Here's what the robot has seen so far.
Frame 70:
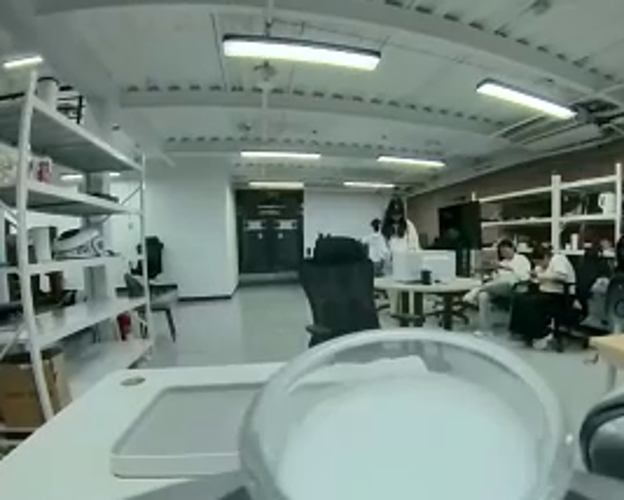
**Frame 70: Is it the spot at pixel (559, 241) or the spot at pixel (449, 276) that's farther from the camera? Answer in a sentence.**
That would be the spot at pixel (559, 241).

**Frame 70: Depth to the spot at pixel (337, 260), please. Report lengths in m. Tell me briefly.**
Roughly 1.70 meters from the viewpoint.

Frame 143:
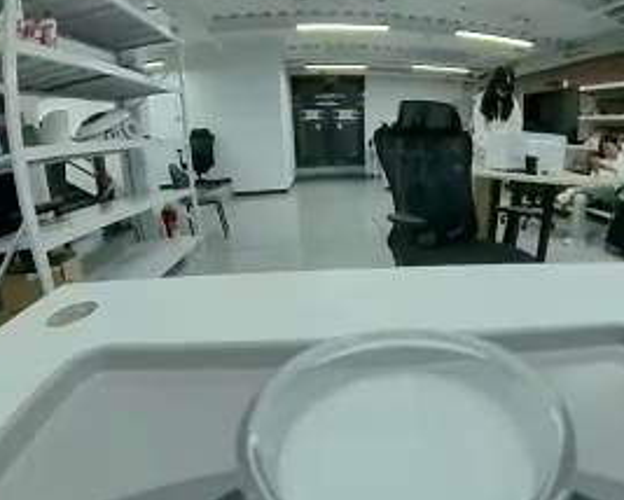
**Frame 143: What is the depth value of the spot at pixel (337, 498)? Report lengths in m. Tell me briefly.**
Roughly 0.05 meters from the viewpoint.

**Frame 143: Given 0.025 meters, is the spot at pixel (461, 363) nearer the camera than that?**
no

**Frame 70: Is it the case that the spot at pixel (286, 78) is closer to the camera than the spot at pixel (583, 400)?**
no

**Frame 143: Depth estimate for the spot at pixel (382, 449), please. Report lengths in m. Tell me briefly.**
Approximately 0.05 meters.

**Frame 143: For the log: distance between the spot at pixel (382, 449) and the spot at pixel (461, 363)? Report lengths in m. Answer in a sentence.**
It comes to 0.02 meters.

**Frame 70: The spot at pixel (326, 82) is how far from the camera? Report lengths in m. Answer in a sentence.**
That's 3.71 meters.

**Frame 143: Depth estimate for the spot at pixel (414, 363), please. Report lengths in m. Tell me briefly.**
Roughly 0.06 meters.

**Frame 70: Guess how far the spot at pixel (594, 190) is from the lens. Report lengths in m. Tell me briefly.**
Roughly 3.22 meters from the viewpoint.

